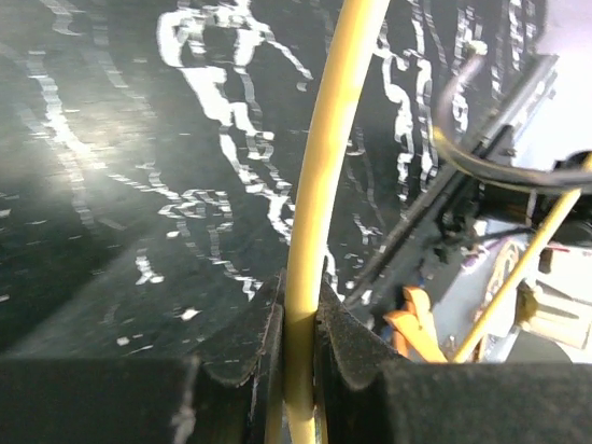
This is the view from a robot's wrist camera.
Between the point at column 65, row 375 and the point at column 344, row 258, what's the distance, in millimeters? That's roughly 274 millimeters.
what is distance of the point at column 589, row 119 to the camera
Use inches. That's 24.8 inches.
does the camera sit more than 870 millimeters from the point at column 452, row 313 no
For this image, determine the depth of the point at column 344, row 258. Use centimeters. About 30.2 centimeters.
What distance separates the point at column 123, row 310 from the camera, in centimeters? Estimated at 17.9 centimeters.
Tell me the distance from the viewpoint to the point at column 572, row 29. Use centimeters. Roughly 57.2 centimeters from the viewpoint.
